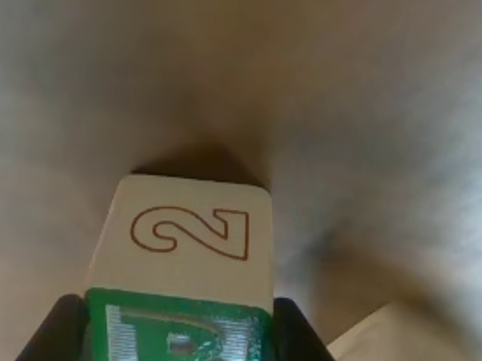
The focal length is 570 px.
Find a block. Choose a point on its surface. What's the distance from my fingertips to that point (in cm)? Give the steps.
Where the fingertips would meet: pixel (174, 327), depth: about 9.5 cm
Block: pixel (183, 267), depth: about 9.3 cm
Forward = object depth - fingertip depth = 9.3 - 9.5 = -0.2 cm
Right of the fingertips: about 0.1 cm
Down from the fingertips: about -1.0 cm
Total distance = sqrt(forward^2 + right^2 + down^2) = sqrt((-0.2)^2 + 0.1^2 + (-1.0)^2) = 1.0 cm
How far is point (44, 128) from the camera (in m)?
0.113
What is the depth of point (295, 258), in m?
0.119
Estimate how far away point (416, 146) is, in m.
0.100
